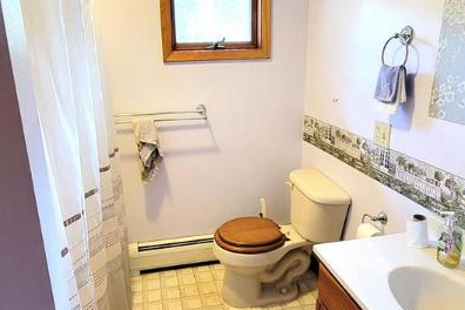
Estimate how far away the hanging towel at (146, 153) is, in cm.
228.5
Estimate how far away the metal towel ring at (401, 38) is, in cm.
151.5
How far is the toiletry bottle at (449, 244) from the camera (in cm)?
122.2
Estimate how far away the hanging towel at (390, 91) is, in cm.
152.4
